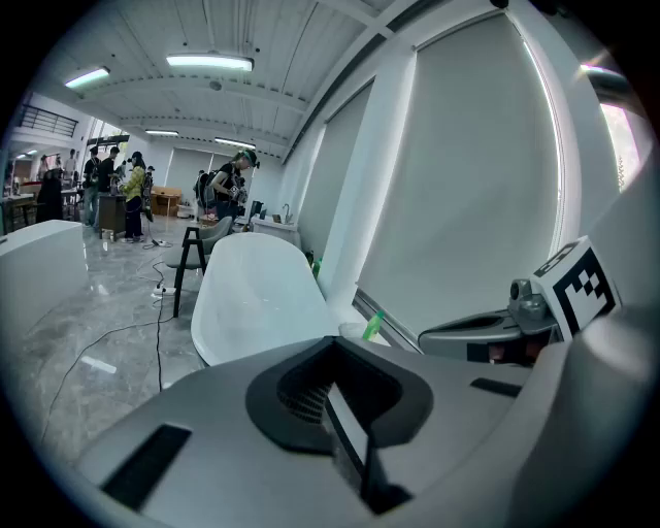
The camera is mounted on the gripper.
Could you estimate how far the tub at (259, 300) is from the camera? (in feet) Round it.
4ft

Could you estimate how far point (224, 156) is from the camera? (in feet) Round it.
12ft

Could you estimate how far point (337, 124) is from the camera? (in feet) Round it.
5ft

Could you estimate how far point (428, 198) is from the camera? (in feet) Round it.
2ft

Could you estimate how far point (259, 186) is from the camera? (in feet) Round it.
14ft

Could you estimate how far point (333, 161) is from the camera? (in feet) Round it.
5ft

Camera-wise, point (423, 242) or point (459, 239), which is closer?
point (459, 239)

